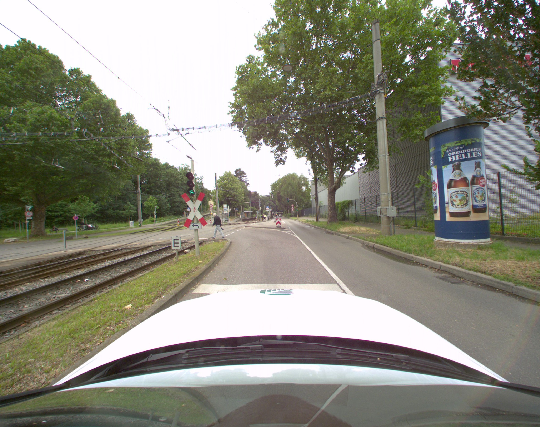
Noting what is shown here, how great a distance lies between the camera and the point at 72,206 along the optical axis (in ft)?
126

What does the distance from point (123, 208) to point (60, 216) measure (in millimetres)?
11487

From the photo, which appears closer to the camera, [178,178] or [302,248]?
[302,248]

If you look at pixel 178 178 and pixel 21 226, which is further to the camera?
pixel 178 178

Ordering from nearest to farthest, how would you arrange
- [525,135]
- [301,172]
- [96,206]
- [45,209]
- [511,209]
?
[525,135] < [511,209] < [45,209] < [96,206] < [301,172]

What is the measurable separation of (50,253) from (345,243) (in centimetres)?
1618

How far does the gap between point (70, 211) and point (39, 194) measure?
23881 millimetres

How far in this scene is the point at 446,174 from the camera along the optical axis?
6679 millimetres

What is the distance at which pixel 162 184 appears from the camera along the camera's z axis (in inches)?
2364

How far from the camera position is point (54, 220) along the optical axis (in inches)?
1636

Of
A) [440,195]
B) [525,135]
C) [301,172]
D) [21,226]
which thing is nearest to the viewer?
[525,135]

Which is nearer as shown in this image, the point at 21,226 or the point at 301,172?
the point at 21,226

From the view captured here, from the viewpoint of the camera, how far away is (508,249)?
5.88 meters

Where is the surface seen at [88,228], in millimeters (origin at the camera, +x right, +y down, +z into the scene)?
(-32354, 2805, 35214)

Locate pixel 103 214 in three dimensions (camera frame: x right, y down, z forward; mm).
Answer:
(-41577, 492, 49257)

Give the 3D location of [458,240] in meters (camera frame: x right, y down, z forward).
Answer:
(5.94, 0.90, 6.52)

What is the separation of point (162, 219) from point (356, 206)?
50.2 metres

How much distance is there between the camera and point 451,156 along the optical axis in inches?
258

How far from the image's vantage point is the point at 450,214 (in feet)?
21.8

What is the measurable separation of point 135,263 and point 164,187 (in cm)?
6416

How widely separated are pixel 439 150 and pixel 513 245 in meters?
3.48

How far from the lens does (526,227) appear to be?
807cm

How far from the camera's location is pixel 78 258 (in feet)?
30.5
